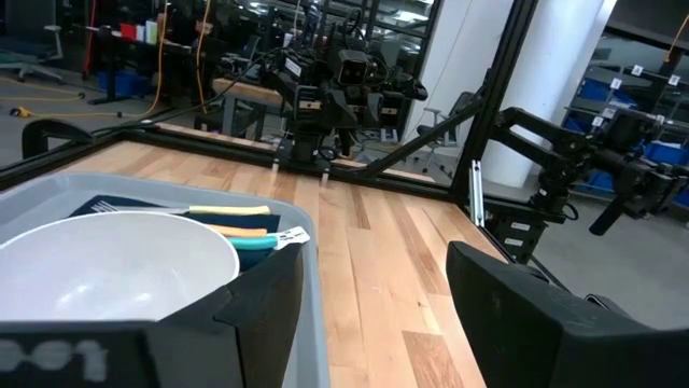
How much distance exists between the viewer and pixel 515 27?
2.171 ft

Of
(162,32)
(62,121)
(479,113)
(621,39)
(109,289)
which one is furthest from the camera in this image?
(621,39)

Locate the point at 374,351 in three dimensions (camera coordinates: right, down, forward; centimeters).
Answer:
(2.6, 14.6, 32.9)

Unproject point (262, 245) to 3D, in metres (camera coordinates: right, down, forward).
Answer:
(-0.101, 0.057, 0.418)

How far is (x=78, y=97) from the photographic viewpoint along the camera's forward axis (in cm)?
366.5

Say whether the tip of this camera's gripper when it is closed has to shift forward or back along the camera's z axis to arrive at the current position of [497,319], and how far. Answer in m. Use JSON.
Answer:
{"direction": "back", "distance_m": 0.031}

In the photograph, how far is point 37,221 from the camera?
1.266 feet

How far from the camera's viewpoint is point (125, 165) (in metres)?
0.593

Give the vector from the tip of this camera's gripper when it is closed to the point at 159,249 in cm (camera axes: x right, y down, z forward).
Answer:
(-16.6, 2.4, 18.1)

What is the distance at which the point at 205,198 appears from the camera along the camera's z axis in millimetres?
509

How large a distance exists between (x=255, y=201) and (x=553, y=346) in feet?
1.624

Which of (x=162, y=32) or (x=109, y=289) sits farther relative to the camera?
(x=162, y=32)

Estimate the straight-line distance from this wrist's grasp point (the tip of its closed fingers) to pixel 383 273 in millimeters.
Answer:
365

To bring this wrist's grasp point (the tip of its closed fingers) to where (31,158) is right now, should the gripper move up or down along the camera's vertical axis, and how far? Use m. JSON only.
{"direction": "up", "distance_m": 0.075}

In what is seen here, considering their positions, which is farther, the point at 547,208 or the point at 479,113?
the point at 547,208

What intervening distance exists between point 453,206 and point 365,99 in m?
0.351

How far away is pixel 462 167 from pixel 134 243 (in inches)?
26.32

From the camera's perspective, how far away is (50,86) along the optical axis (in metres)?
3.840

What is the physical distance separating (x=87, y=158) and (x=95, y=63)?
4533mm

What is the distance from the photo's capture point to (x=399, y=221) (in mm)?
643

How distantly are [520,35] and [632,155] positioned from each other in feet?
1.135

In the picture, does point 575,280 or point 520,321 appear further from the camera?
point 575,280

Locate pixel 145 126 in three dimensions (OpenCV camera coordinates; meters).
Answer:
(-0.442, -0.156, 0.762)

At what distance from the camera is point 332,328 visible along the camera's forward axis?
0.345 metres

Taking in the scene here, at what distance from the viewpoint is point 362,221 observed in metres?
0.606

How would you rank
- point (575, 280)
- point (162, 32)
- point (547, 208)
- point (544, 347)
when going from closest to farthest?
1. point (544, 347)
2. point (547, 208)
3. point (575, 280)
4. point (162, 32)

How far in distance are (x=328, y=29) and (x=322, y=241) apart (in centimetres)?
40.5
